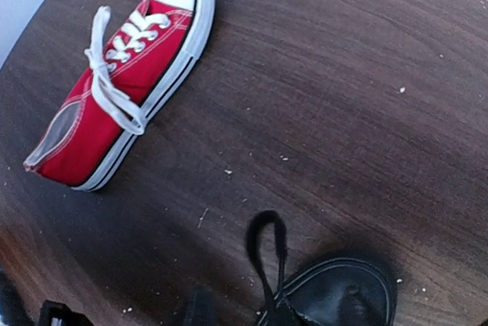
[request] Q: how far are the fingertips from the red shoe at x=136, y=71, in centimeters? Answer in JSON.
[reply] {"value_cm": 22.3}
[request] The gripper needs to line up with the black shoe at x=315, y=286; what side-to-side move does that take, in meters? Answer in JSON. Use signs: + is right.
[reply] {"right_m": 0.027}
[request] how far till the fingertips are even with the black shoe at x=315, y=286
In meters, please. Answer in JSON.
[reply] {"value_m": 0.064}
